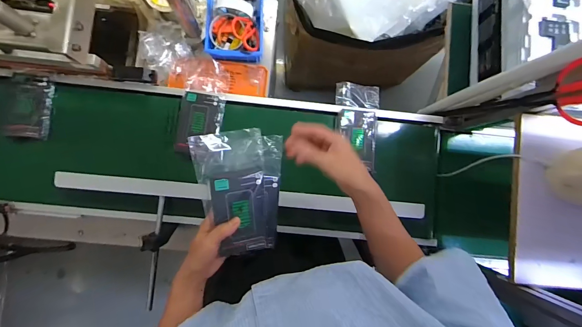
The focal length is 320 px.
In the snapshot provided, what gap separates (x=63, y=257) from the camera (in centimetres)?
145.0

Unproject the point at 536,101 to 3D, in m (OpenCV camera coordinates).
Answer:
(0.416, -0.105, 0.539)

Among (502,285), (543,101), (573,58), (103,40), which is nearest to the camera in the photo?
(573,58)

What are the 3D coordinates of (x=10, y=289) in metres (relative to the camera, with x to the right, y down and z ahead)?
(-1.135, 0.512, 1.287)

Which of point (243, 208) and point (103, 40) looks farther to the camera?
point (103, 40)

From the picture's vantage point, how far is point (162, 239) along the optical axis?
65.6cm

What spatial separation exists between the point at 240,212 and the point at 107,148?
1.459ft

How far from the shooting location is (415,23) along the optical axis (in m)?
1.016

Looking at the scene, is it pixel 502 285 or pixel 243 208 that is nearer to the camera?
pixel 243 208

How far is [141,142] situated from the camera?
755 mm

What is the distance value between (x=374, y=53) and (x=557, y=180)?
2.691ft

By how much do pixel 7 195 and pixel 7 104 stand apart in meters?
0.190

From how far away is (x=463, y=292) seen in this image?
0.387 metres

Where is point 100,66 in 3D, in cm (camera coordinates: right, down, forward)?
(-39.2, -19.9, 65.2)

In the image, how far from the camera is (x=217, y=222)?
1.523ft

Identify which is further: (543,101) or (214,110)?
(214,110)

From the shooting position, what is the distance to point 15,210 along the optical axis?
26.53 inches

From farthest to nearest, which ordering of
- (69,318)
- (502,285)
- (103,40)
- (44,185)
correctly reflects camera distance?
1. (69,318)
2. (103,40)
3. (44,185)
4. (502,285)

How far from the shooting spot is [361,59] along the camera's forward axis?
126.2 cm

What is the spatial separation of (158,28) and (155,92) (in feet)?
0.585

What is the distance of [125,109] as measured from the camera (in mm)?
744

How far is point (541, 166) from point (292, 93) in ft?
3.784

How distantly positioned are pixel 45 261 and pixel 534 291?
1737 millimetres
